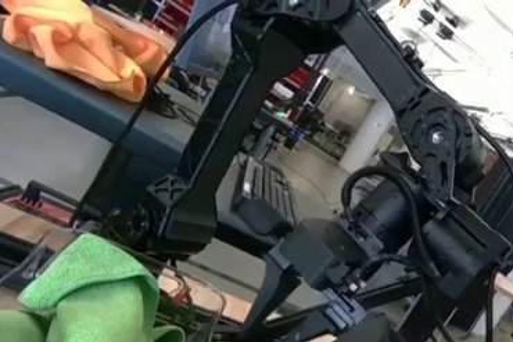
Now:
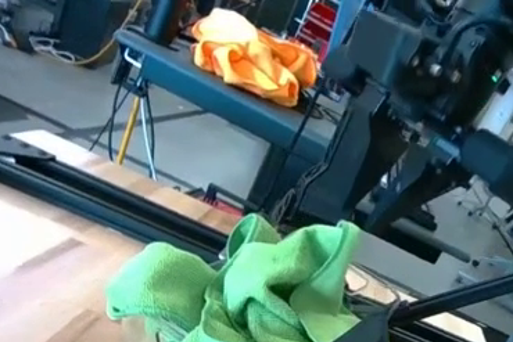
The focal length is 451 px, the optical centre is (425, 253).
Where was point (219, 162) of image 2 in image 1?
[45, 156]
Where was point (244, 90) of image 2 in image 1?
[73, 78]
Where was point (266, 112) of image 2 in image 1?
[105, 107]
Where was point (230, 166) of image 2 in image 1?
[61, 163]
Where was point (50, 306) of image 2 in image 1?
out of view
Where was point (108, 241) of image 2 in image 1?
out of view
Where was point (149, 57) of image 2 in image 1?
out of view
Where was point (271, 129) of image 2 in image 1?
[111, 126]
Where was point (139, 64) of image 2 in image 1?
out of view
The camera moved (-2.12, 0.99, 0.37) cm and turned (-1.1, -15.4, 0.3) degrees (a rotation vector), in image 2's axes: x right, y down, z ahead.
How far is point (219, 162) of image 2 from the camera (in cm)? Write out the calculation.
Same point in image 1: (45, 156)
Lens distortion: too large to triangulate
Estimated depth ≈ 306.4 cm
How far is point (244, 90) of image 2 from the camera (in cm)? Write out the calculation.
Same point in image 1: (73, 78)
Lens distortion: too large to triangulate
Estimated depth ≈ 86.4 cm
